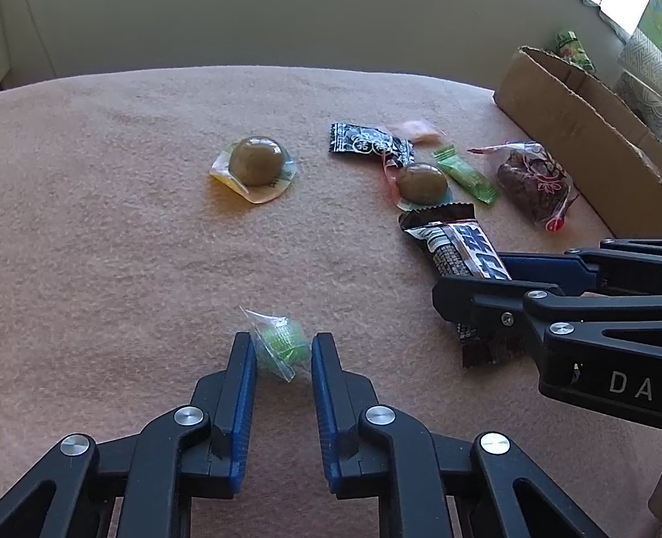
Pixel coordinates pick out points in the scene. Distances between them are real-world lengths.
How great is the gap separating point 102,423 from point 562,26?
1.11 meters

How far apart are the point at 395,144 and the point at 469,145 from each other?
71 mm

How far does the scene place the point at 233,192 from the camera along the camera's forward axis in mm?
168

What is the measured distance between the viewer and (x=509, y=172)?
21.2cm

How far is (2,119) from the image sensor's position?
0.16 m

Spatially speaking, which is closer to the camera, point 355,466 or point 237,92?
point 355,466

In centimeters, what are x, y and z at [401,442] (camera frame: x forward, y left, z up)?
(7.2, -1.5, -3.6)

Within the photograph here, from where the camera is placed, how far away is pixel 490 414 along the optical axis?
0.13m

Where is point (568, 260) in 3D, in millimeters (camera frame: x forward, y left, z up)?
(139, -103, 2)

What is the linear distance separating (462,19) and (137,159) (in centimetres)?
76.0

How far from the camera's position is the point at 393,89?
270mm

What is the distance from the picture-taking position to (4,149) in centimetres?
14.8

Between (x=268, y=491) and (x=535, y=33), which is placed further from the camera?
(x=535, y=33)

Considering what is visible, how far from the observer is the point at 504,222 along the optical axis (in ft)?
0.67

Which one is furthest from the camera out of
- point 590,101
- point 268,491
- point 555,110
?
point 590,101

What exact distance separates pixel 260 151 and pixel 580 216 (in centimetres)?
23.1

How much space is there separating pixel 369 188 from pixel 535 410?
5.31 inches

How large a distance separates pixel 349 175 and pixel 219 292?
0.10m

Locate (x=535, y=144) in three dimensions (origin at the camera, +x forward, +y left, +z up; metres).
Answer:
(0.201, -0.129, 0.074)

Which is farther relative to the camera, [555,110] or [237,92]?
[555,110]

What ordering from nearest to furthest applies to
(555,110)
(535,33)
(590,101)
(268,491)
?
1. (268,491)
2. (555,110)
3. (590,101)
4. (535,33)

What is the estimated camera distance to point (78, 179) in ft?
0.49

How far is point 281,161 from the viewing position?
17.4cm
